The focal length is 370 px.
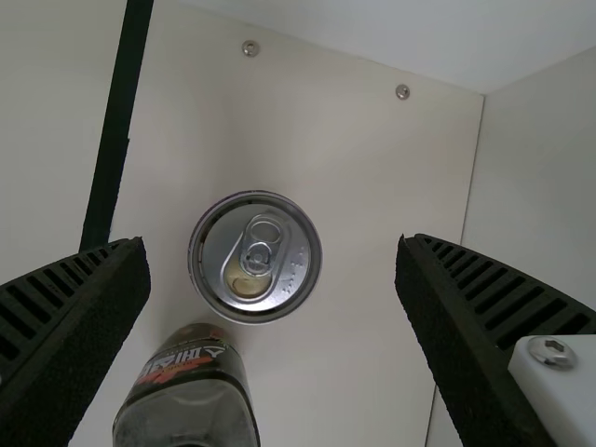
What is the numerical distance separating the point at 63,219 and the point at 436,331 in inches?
10.93

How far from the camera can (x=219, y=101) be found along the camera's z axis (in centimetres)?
29.4

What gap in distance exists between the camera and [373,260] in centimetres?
32.3

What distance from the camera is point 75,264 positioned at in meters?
0.09

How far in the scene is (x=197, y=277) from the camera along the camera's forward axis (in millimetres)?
149

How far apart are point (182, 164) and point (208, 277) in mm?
165

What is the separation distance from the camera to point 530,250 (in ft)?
0.88

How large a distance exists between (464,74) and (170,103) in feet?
0.82

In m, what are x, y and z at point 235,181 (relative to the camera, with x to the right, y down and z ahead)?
(-0.051, -0.034, 0.296)

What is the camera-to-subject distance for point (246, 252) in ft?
0.49

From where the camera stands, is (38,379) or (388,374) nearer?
(38,379)

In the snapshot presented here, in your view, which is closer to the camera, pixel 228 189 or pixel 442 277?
pixel 442 277

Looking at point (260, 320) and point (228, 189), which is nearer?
point (260, 320)

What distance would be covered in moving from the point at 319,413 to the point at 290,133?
0.24 m

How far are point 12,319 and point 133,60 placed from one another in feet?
0.85

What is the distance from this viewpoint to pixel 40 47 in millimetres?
265

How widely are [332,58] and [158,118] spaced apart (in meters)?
0.15

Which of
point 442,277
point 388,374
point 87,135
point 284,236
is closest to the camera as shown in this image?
point 442,277

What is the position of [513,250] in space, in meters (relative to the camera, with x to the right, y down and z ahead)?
(0.168, 0.022, 0.284)

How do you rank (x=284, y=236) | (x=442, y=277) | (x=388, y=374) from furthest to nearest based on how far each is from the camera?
(x=388, y=374) → (x=284, y=236) → (x=442, y=277)

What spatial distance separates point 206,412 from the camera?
0.530ft

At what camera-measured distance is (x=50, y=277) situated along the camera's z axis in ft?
0.29

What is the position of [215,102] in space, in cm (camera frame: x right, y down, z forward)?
(-6.7, -9.6, 29.3)
